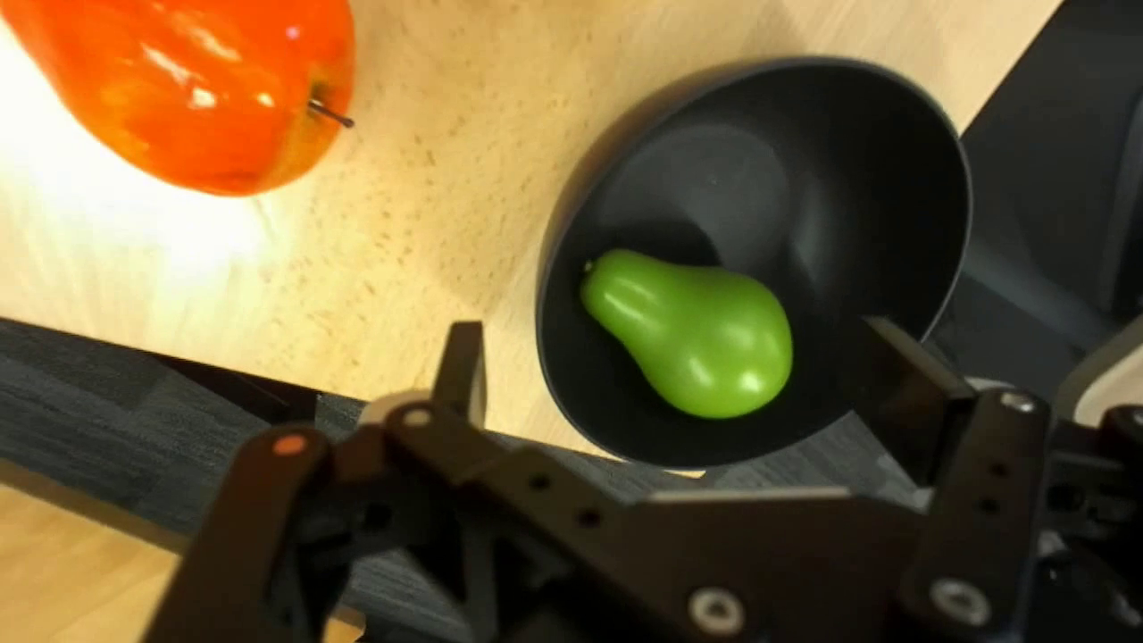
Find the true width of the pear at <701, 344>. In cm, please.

8 centimetres

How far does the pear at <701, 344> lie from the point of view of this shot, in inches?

10 inches

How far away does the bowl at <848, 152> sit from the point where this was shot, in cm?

27 centimetres

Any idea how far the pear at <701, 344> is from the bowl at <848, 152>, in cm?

10 centimetres

